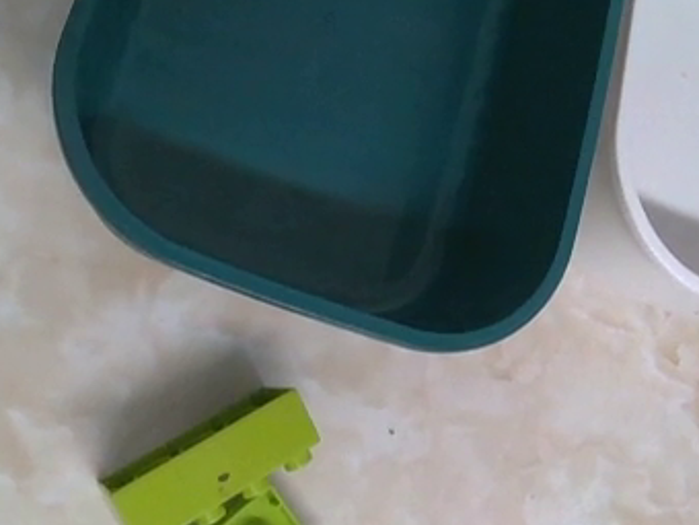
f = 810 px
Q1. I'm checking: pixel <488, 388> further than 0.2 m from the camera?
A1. Yes.

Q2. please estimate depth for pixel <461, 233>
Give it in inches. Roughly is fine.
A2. I'd estimate 12 in.

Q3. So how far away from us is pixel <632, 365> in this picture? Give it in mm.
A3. It's 346 mm away.

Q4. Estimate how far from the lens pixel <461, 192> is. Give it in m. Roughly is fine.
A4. I'd say 0.31 m.

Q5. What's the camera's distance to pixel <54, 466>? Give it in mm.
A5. Around 251 mm.

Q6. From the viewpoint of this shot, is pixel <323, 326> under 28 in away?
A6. Yes.

